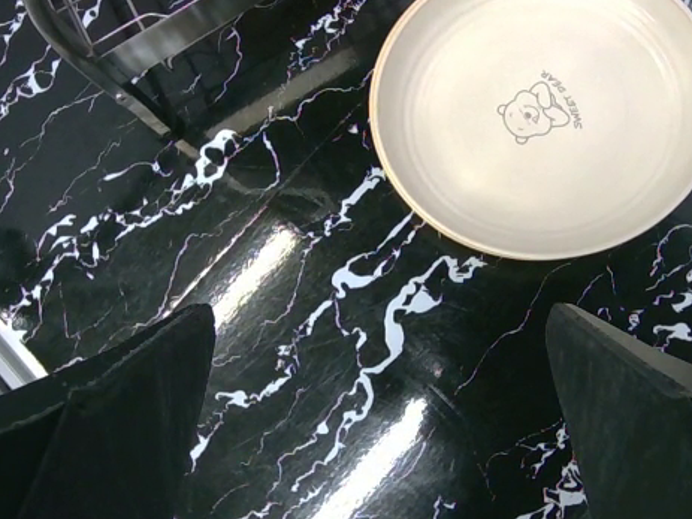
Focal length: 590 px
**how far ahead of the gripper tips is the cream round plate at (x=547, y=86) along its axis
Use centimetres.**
23.5 centimetres

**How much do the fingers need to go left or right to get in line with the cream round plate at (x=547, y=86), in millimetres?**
right 106 millimetres

